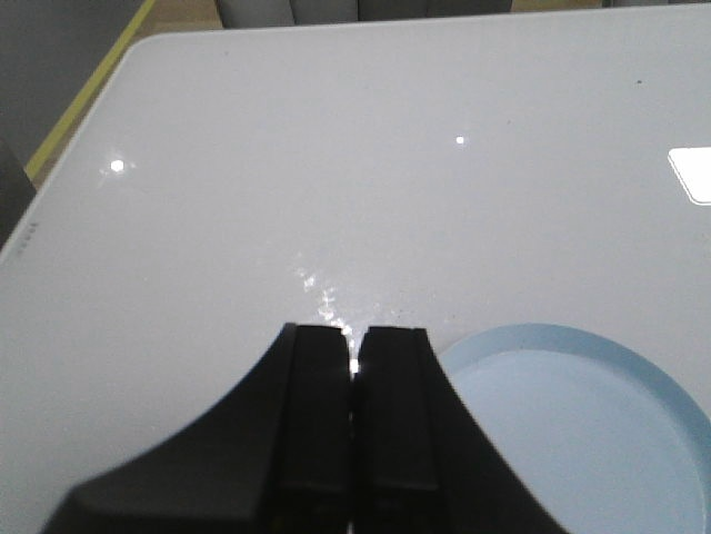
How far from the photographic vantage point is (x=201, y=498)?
0.062 meters

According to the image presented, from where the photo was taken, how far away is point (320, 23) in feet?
3.143

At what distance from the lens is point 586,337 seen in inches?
14.56

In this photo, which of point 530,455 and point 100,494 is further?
point 530,455

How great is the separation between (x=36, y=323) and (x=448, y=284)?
0.325m

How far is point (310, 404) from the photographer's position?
87 millimetres

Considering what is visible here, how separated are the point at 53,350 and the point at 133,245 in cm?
11.0

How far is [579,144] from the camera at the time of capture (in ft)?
1.756

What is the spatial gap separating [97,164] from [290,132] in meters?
0.202

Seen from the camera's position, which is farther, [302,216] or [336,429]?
[302,216]

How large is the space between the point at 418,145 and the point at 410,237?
13.1 centimetres

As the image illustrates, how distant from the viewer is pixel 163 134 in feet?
1.962

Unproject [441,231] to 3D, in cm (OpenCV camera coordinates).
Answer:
(7.3, -0.9, 46.8)

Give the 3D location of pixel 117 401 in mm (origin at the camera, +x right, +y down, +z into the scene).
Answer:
(-165, 109, 379)

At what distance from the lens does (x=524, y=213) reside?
47.6cm

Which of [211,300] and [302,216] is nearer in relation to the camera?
[211,300]

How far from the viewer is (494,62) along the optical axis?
0.651 meters

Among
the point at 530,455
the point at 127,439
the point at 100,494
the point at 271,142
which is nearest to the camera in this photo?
the point at 100,494

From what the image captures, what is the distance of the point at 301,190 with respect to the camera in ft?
1.696

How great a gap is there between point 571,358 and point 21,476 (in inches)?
14.49

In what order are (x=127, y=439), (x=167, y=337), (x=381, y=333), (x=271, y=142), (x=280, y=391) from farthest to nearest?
1. (x=271, y=142)
2. (x=167, y=337)
3. (x=127, y=439)
4. (x=381, y=333)
5. (x=280, y=391)

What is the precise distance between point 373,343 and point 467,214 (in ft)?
1.267

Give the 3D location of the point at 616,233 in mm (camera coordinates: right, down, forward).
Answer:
(214, -8, 453)
